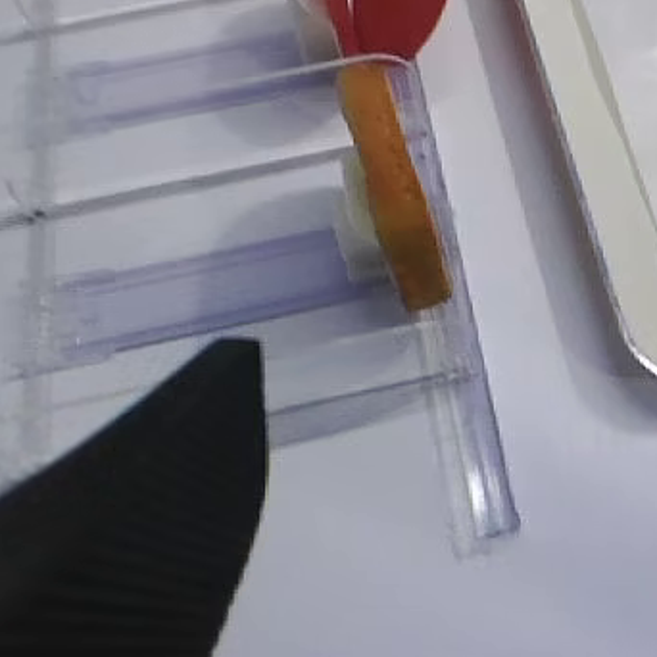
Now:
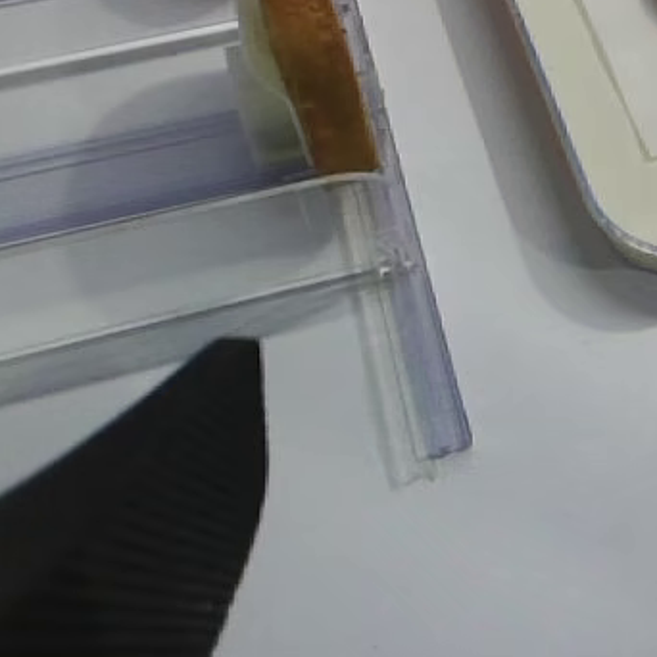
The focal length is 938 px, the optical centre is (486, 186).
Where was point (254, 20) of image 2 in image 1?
[356, 184]
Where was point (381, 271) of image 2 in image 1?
[450, 376]
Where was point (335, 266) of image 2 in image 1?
[412, 368]
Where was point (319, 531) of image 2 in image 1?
[400, 597]
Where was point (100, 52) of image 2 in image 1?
[220, 169]
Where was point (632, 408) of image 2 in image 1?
[653, 505]
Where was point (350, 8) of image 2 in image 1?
[427, 133]
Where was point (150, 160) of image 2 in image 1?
[263, 269]
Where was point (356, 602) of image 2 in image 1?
[428, 656]
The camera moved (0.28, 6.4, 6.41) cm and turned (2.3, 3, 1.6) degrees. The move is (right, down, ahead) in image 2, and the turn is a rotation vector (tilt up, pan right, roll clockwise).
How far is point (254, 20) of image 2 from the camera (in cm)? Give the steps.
Same point in image 1: (356, 184)
Lens distortion: small
Without the rotation = (356, 184) rotated by (-2.3, -3, -1.6) degrees = (306, 226)
Parallax in y = 226 − 20 = 206 px
Pixels from centre = 226 − 186 = 40 px
Depth = (focal length × move down − pixels from centre × move ahead) ÷ parallax = (938 × 6.4 − 40 × 6.41) ÷ 206 = (6003.2 − 256.4) ÷ 206 = 5746.8 ÷ 206 = 27.9 cm
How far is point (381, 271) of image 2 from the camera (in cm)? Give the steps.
Same point in image 1: (450, 376)
Lens distortion: small
Without the rotation = (450, 376) rotated by (-2.3, -3, -1.6) degrees = (406, 418)
Parallax in y = 418 − 271 = 147 px
Pixels from centre = 418 − 186 = 232 px
Depth = (focal length × move down − pixels from centre × move ahead) ÷ parallax = (938 × 6.4 − 232 × 6.41) ÷ 147 = (6003.2 − 1487.12) ÷ 147 = 4516.08 ÷ 147 = 30.7 cm
